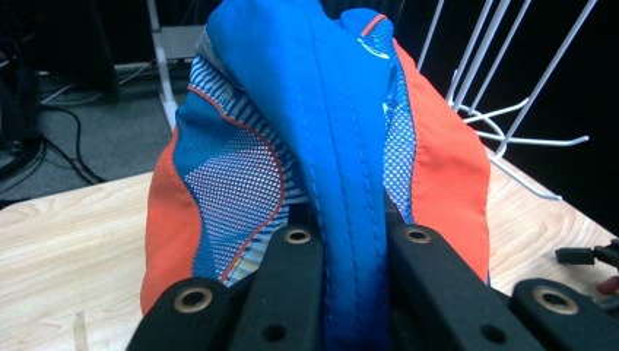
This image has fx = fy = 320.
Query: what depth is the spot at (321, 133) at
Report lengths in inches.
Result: 3.3 inches
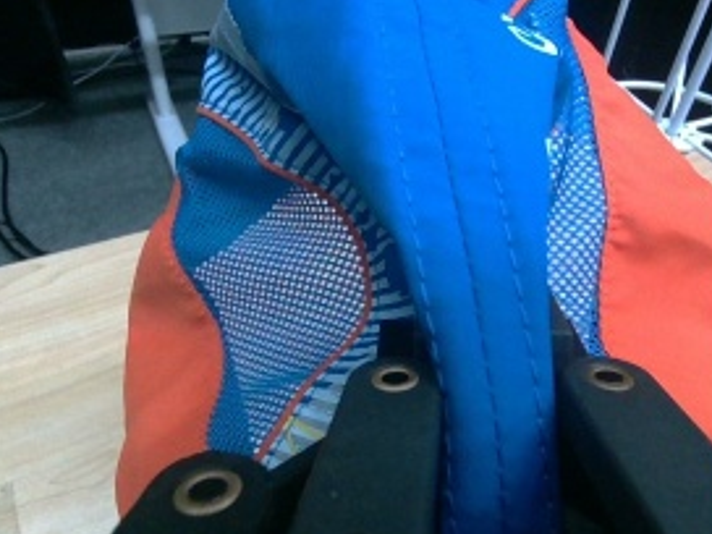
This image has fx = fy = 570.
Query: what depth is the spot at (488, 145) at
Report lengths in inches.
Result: 3.4 inches
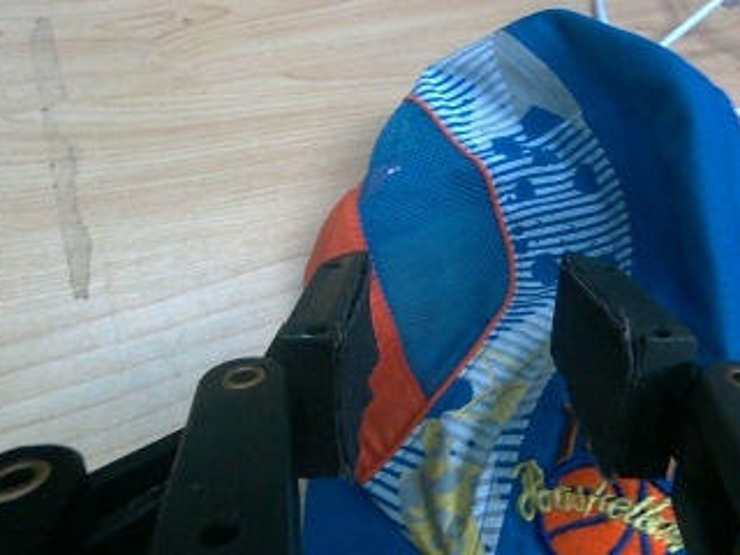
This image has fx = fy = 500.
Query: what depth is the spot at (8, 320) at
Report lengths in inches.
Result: 7.2 inches
